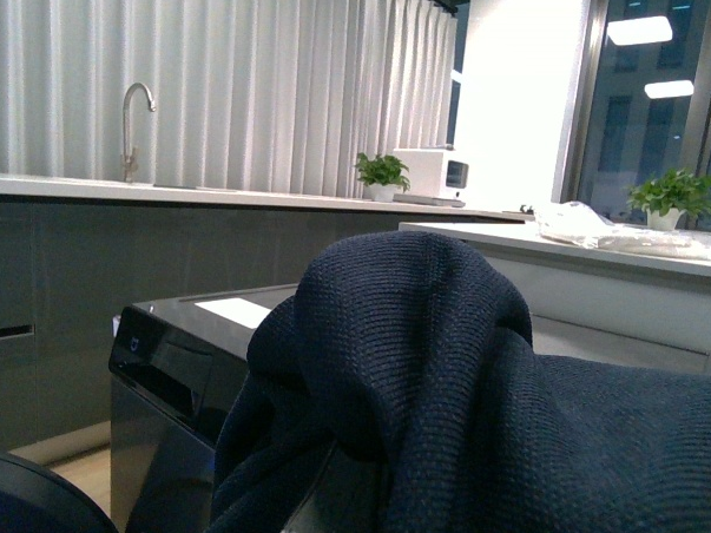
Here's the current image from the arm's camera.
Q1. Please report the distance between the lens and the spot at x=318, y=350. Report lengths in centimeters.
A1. About 6.9 cm from the camera.

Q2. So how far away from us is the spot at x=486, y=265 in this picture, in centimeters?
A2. Maybe 8.2 cm.

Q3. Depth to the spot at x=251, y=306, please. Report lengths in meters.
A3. It's 0.623 m away.

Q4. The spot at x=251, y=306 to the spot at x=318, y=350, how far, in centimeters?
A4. That's roughly 57.0 cm.

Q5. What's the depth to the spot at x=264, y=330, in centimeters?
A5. Its depth is about 9.6 cm.

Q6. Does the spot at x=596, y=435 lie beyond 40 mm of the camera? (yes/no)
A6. yes

